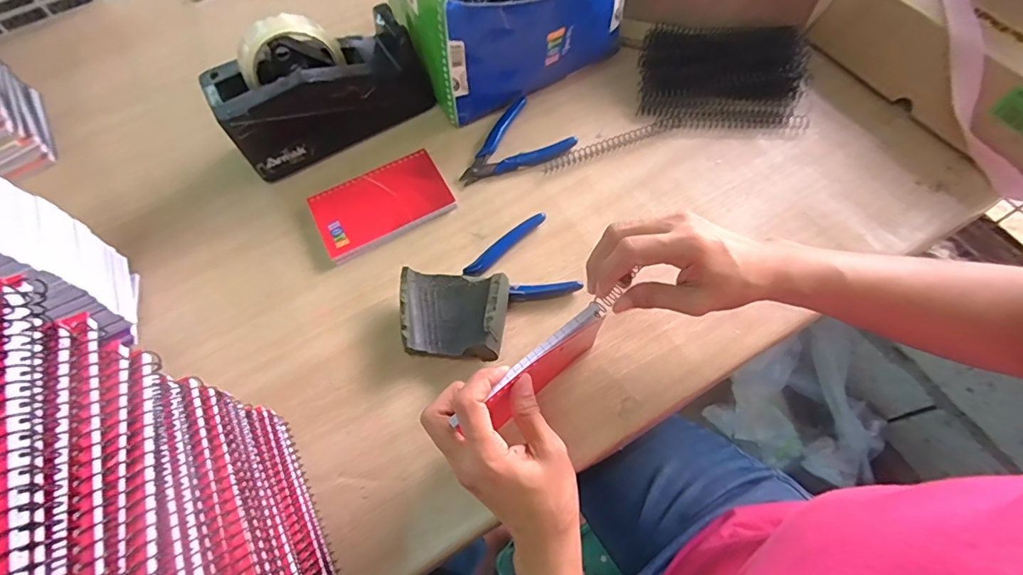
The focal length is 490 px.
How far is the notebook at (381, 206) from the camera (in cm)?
47.9
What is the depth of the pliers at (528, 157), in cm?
49.9
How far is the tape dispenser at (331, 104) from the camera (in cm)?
48.6
